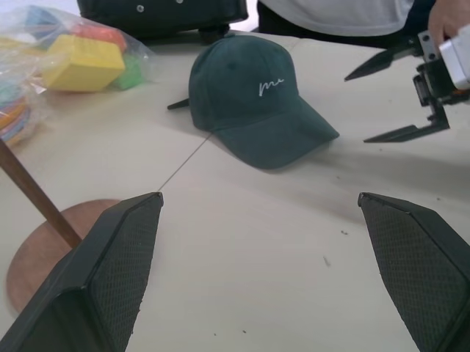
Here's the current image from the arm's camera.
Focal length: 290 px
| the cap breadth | 15 cm. |
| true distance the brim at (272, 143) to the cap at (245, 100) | 7 cm. |
